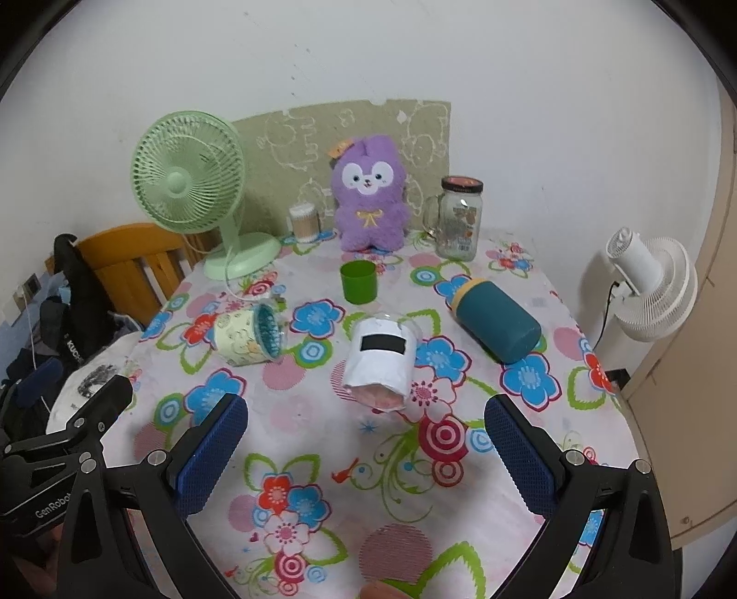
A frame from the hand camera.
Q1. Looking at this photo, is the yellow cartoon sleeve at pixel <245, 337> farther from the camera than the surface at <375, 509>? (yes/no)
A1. yes

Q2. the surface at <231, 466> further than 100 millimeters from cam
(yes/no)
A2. yes

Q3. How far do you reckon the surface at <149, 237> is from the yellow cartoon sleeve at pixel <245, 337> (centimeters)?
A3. 57.2

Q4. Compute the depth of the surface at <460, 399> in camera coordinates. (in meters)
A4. 0.278

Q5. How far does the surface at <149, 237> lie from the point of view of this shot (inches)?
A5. 22.5

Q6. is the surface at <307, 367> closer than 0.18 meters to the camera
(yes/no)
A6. no

